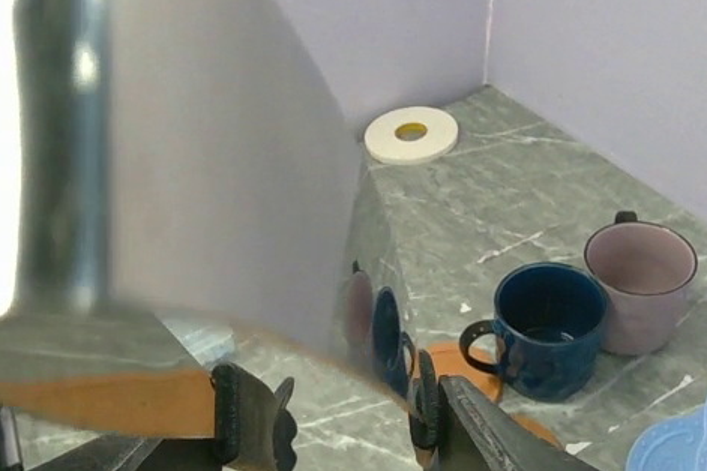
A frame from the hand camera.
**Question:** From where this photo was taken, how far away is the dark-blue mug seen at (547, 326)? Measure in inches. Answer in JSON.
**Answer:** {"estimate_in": 23.4}

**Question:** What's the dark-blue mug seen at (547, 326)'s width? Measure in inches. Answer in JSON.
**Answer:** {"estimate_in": 3.6}

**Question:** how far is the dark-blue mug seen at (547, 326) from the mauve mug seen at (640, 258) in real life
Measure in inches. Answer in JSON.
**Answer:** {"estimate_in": 4.0}

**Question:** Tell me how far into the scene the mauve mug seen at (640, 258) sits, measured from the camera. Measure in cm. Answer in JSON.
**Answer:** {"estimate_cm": 57.8}

